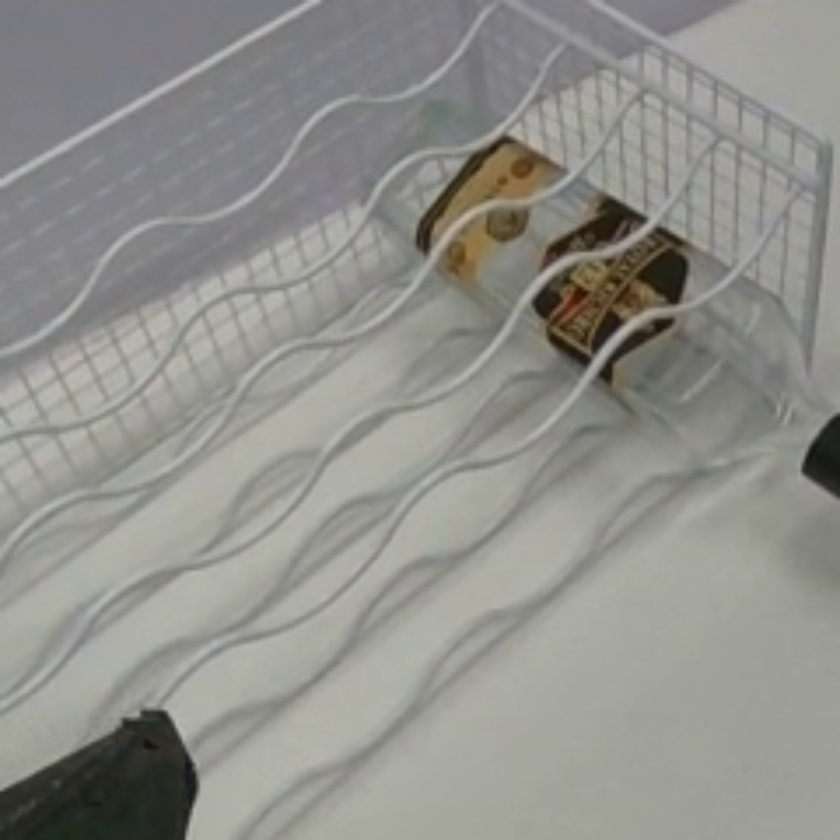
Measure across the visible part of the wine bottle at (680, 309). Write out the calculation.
Physical size ~ 6.5 cm
Edge pixels: (621, 398), (714, 259)
Size in the image = sqrt((714 - 621)**2 + (398 - 259)**2) = 167 px
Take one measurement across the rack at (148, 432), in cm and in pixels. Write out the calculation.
Physical size ~ 26.7 cm
Edge pixels: (66, 144), (485, 651)
Size in the image = sqrt((485 - 66)**2 + (651 - 144)**2) = 658 px
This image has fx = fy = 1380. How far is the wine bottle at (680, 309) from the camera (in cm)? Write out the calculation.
Distance = focal length * physical size / size in the image = 1380 * 6.5 / 167 = 53.7 cm
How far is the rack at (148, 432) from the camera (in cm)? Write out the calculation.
Distance = focal length * physical size / size in the image = 1380 * 26.7 / 658 = 56.0 cm
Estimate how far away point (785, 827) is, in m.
0.496
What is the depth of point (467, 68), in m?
0.587
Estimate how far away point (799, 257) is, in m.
0.608
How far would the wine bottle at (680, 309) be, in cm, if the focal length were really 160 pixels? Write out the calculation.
Distance = focal length * physical size / size in the image = 160 * 6.5 / 167 = 6.2 cm
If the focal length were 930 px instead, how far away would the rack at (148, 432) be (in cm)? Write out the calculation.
Distance = focal length * physical size / size in the image = 930 * 26.7 / 658 = 37.7 cm
